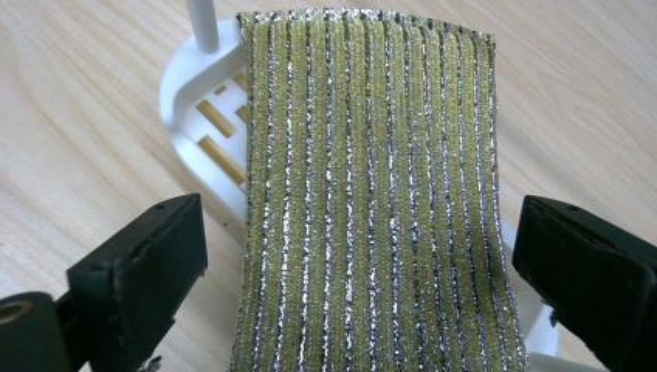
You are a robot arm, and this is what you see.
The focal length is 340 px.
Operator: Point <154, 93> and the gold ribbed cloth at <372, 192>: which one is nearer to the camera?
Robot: The gold ribbed cloth at <372, 192>.
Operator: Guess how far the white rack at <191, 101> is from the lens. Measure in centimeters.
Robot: Approximately 11.8 centimeters.
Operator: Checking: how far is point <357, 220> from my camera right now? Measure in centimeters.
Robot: Approximately 9.7 centimeters.
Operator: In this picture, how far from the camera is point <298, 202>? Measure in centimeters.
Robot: Approximately 9.7 centimeters.
